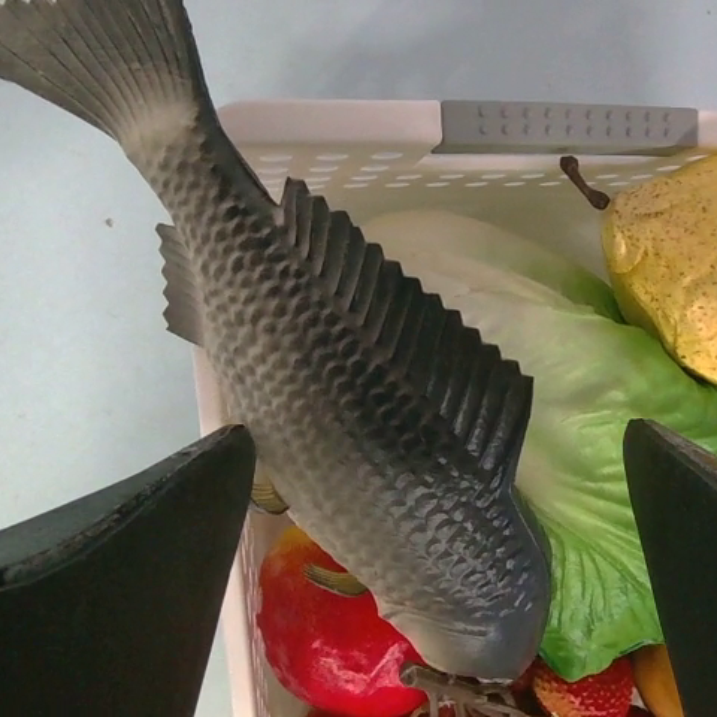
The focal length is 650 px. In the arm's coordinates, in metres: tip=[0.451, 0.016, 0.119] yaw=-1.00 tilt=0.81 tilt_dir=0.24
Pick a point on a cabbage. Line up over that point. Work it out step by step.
Cabbage: at (538, 305)
Spot straight below the gripper: (436, 441)
Error right in the image ≈ 0.037 m
Error up in the image ≈ 0.030 m
Image right, in the arm's axes = (cos(yaw), sin(yaw)) = (cos(-1.00), sin(-1.00)) = (0.540, -0.841)
Image up, in the arm's axes = (-sin(yaw), cos(yaw)) = (0.841, 0.540)
Move = error right · image right + error up · image up = 0.037 · (0.540, -0.841) + 0.030 · (0.841, 0.540) = (0.045, -0.015) m
Goal = tip + move = (0.451, 0.016) + (0.045, -0.015) = (0.496, 0.001) m
Length of the move = √(0.045² + (-0.015)²) = 0.047 m
Lined up already (within 0.02 m)? 0.047 ≥ 0.02, so no
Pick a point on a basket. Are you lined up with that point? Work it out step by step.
Basket: at (450, 156)
Spot straight below the gripper: (436, 441)
Error right in the image ≈ 0.017 m
Error up in the image ≈ 0.072 m
Image right, in the arm's axes = (cos(yaw), sin(yaw)) = (cos(-1.00), sin(-1.00)) = (0.540, -0.841)
Image up, in the arm's axes = (-sin(yaw), cos(yaw)) = (0.841, 0.540)
Move = error right · image right + error up · image up = 0.017 · (0.540, -0.841) + 0.072 · (0.841, 0.540) = (0.070, 0.025) m
Goal = tip + move = (0.451, 0.016) + (0.070, 0.025) = (0.521, 0.041) m
Length of the move = √(0.070² + 0.025²) = 0.074 m
Lined up (within 0.02 m)? 0.074 ≥ 0.02, so no
